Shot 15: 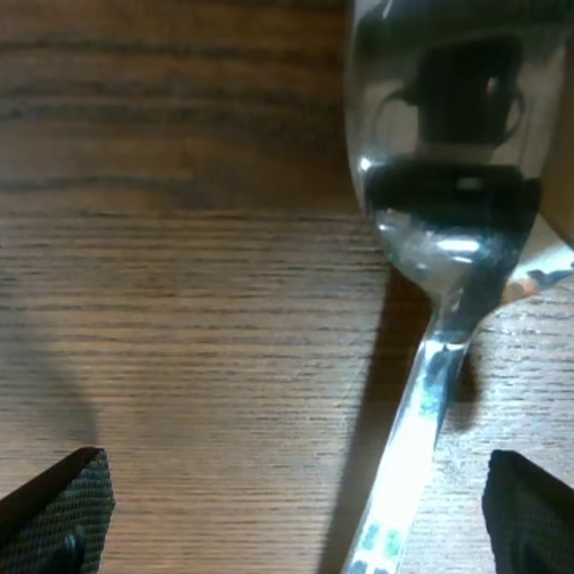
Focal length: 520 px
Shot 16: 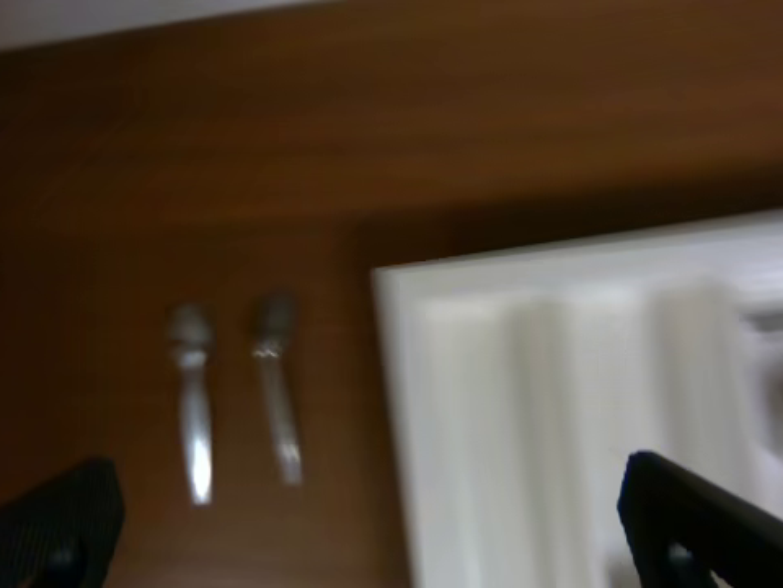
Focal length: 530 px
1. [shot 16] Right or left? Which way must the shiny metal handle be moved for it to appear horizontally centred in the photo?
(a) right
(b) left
a
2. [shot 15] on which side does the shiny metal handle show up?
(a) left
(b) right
b
